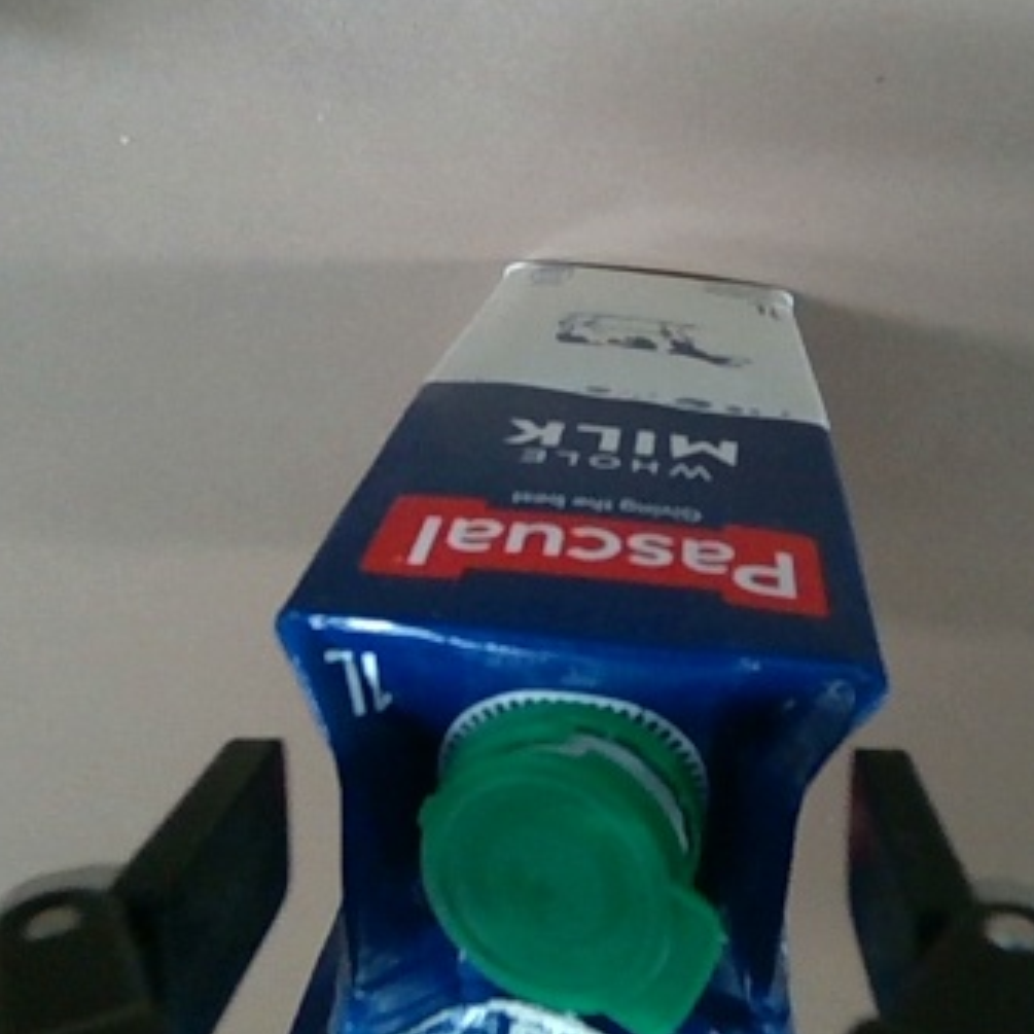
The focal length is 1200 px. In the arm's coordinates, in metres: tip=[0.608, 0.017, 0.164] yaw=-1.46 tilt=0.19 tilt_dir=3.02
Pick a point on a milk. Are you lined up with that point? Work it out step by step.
Milk: pixel (587, 646)
Going straight down, the gripper lands at: (567, 832)
Gap right in the image ≈ 0.005 m
Gap up in the image ≈ 0.040 m
Image right, in the arm's axes = (cos(yaw), sin(yaw)) = (cos(-1.46), sin(-1.46)) = (0.111, -0.994)
Image up, in the arm's axes = (-sin(yaw), cos(yaw)) = (0.994, 0.111)
Move = gap right × image right + gap up × image up = 0.005 × (0.111, -0.994) + 0.040 × (0.994, 0.111) = (0.040, -0.001) m
Goal = tip + move = (0.608, 0.017) + (0.040, -0.001) = (0.648, 0.016) m
Length of the move = √(0.040² + (-0.001)²) = 0.040 m
Lined up (within 0.02 m)? 0.040 ≥ 0.02, so no
